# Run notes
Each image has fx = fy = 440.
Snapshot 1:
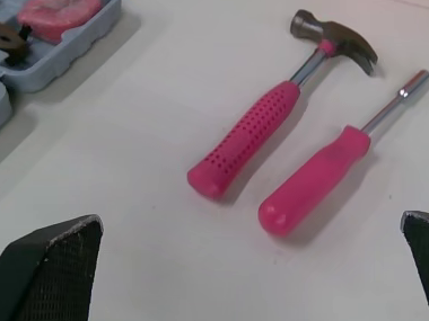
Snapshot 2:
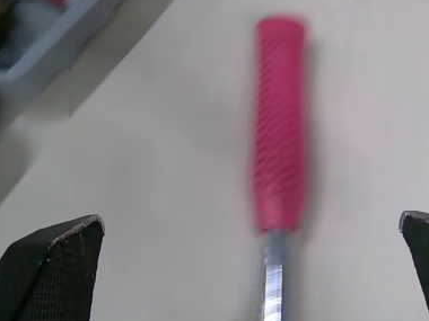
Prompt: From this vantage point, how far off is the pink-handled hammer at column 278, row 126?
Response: 6.8 inches

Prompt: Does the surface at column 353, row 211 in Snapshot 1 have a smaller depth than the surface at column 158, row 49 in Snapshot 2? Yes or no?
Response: no

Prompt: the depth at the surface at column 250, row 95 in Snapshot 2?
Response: 7.6 inches

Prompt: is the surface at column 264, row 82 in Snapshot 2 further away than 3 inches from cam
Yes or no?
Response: yes

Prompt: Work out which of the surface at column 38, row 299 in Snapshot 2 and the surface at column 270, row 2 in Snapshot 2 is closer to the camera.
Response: the surface at column 38, row 299 in Snapshot 2

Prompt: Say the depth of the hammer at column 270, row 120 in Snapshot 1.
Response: 10.8 inches

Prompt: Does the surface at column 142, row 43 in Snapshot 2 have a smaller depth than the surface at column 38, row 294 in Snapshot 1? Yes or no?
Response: no

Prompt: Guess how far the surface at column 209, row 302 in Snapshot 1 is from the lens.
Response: 8.3 inches

